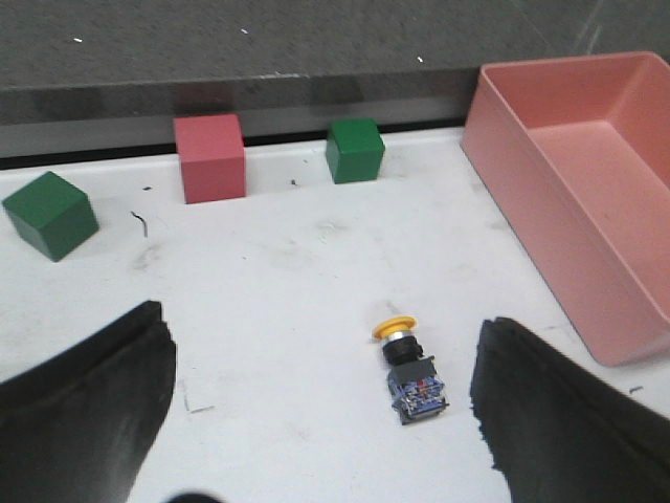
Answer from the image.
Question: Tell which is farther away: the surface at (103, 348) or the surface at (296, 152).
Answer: the surface at (296, 152)

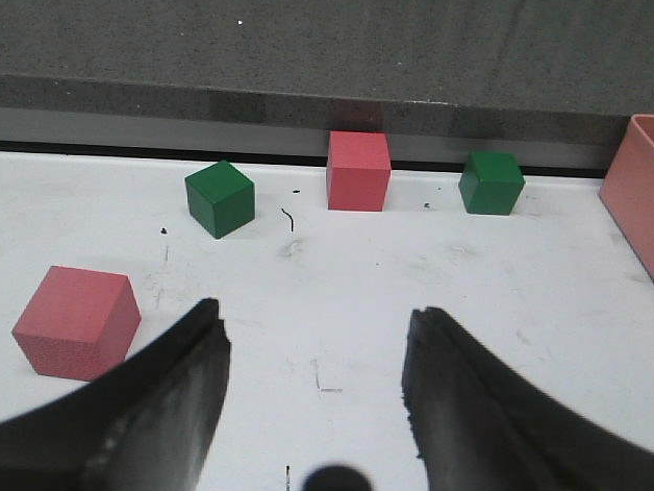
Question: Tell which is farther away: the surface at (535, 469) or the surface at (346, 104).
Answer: the surface at (346, 104)

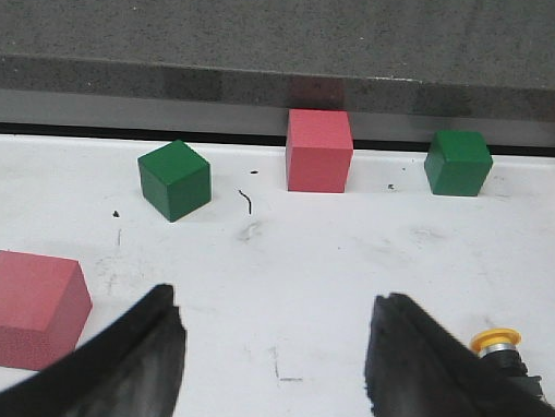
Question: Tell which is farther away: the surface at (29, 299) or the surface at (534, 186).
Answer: the surface at (534, 186)

